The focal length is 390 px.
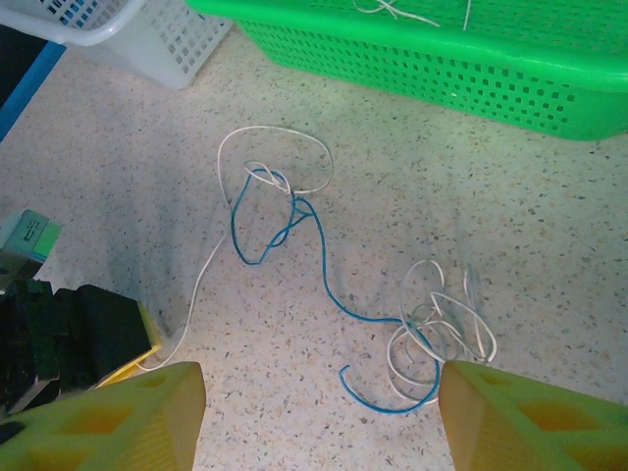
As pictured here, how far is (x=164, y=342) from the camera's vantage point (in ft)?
0.950

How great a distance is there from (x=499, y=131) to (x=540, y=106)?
49mm

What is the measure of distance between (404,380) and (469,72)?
7.04 inches

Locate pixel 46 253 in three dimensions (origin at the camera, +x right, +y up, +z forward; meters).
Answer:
(-0.171, -0.009, 0.241)

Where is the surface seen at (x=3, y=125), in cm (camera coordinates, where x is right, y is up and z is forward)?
(-43.2, 15.9, 52.7)

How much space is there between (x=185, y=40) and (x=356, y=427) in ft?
1.169

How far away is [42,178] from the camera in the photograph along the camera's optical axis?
0.430 meters

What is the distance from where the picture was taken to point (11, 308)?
0.640 ft

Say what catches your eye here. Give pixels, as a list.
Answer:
- blue cable (324, 280)

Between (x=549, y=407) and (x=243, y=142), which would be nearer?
(x=549, y=407)

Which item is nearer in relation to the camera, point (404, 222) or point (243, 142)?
point (404, 222)

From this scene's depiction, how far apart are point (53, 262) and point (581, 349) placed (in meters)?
0.429

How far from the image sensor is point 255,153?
33.1 cm

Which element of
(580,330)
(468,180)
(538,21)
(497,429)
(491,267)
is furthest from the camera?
(538,21)

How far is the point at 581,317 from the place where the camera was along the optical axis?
0.204 meters

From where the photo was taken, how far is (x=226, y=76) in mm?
385

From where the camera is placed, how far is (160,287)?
0.311m

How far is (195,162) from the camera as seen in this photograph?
35.2 cm
